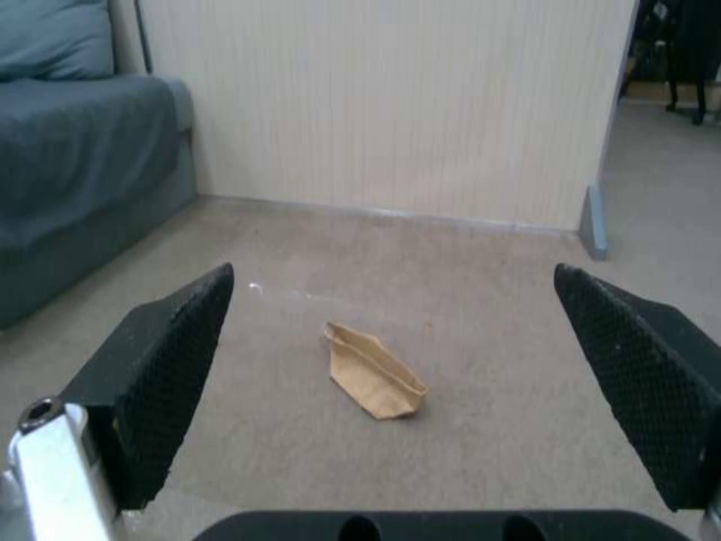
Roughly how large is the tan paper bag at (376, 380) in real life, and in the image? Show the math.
Actual size ≈ 19.8 cm
Edge pixels: (325, 330), (411, 413)
Size in pixels = √((411 − 325)² + (413 − 330)²) = 120 px
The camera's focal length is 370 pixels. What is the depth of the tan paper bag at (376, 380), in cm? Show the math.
Distance = focal length × actual size ÷ size in pixels = 370 × 19.8 ÷ 120 = 61.0 cm
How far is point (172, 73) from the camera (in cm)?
112.9
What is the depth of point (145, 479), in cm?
7.9
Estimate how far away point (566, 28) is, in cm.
86.9
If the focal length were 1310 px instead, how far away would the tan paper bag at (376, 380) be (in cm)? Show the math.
Distance = focal length × actual size ÷ size in pixels = 1310 × 19.8 ÷ 120 = 216.2 cm
